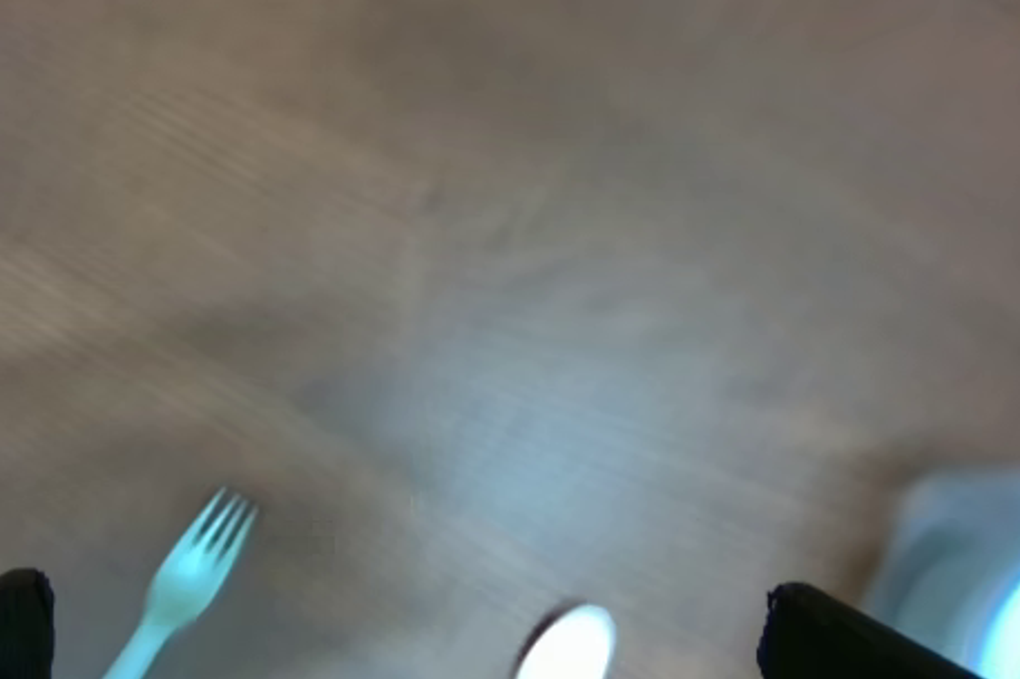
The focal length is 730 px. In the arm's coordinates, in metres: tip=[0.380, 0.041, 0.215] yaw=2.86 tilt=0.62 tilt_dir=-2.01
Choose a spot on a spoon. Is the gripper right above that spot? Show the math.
Spoon: at (561, 671)
Spot straight below the gripper: (353, 507)
Error right in the picture ≈ 0.089 m
Error up in the picture ≈ -0.068 m
Picture right, in the arm's axes = (cos(yaw), sin(yaw)) = (cos(2.86), sin(2.86)) = (-0.961, 0.278)
Picture up, in the arm's axes = (-sin(yaw), cos(yaw)) = (-0.278, -0.961)
Move = error right × picture right + error up × picture up = 0.089 × (-0.961, 0.278) + (-0.068) × (-0.278, -0.961) = (-0.067, 0.090) m
New position = tip + move = (0.380, 0.041) + (-0.067, 0.090) = (0.313, 0.131) m
Distance to move = √((-0.067)² + 0.090²) = 0.112 m
Lined up (within 0.02 m)? 0.112 ≥ 0.02, so no
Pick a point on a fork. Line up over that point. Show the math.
Fork: at (199, 561)
Spot straight below the gripper: (353, 507)
Error right in the picture ≈ -0.063 m
Error up in the picture ≈ -0.022 m
Picture right, in the arm's axes = (cos(yaw), sin(yaw)) = (cos(2.86), sin(2.86)) = (-0.961, 0.278)
Picture up, in the arm's axes = (-sin(yaw), cos(yaw)) = (-0.278, -0.961)
Move = error right × picture right + error up × picture up = -0.063 × (-0.961, 0.278) + (-0.022) × (-0.278, -0.961) = (0.067, 0.004) m
New position = tip + move = (0.380, 0.041) + (0.067, 0.004) = (0.447, 0.045) m
Distance to move = √(0.067² + 0.004²) = 0.067 m
Lined up before moving (within 0.02 m)? 0.067 ≥ 0.02, so no
